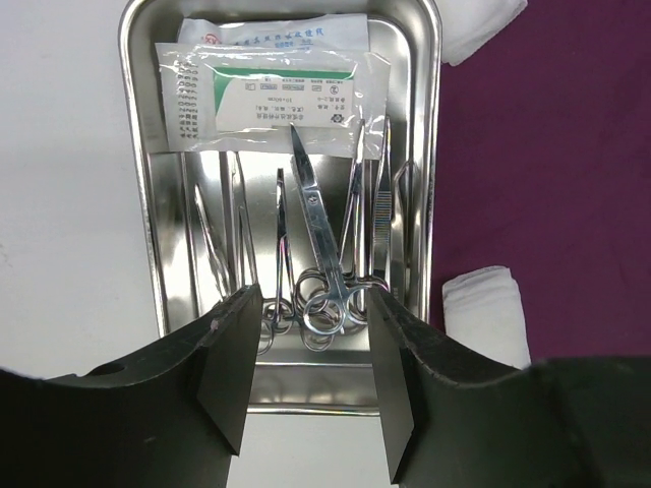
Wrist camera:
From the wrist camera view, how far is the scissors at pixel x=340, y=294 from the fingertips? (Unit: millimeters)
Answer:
116
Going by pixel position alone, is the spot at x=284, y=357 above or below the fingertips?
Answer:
below
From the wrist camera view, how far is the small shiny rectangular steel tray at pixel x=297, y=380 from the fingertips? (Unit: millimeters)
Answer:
145
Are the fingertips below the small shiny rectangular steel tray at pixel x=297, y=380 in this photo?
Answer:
no
